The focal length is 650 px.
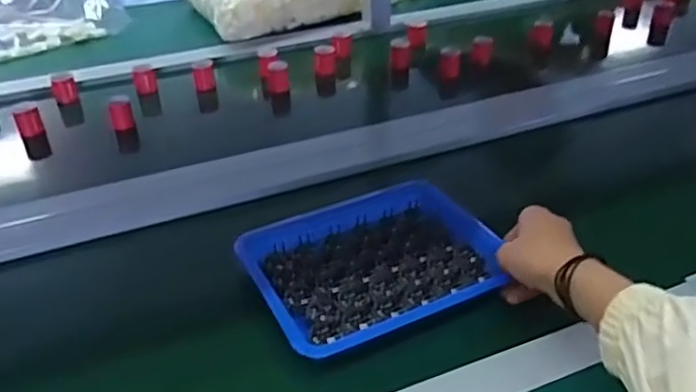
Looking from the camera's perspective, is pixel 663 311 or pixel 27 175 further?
pixel 27 175

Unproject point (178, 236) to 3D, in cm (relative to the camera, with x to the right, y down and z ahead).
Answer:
(-38.8, 9.3, 148.6)

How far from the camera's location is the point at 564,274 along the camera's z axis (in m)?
0.460

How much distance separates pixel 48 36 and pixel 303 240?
70.1cm

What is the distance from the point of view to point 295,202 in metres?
1.420

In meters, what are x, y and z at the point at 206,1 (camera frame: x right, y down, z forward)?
(-0.228, -0.314, 1.048)

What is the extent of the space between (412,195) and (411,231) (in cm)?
5.1

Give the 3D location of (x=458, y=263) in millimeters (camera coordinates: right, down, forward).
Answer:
(100, 61, 588)

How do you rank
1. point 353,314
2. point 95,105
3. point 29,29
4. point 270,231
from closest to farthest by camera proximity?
point 353,314 < point 270,231 < point 95,105 < point 29,29

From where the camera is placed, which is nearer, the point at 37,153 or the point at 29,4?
the point at 37,153

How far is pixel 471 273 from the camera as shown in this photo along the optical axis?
58.1 cm

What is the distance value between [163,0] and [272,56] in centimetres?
31.7

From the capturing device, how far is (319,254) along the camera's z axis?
60.2 cm

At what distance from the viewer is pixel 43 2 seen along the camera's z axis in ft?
3.529

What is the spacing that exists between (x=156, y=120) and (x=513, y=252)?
0.630 metres

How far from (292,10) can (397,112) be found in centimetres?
28.4

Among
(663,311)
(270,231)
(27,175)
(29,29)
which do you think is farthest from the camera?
(27,175)

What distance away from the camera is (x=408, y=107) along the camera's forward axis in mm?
1209

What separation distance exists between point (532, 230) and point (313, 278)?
193mm

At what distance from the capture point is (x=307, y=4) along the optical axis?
1065 mm

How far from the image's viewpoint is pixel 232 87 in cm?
105.5

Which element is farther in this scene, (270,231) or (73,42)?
(73,42)

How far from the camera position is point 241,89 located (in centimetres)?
106.4
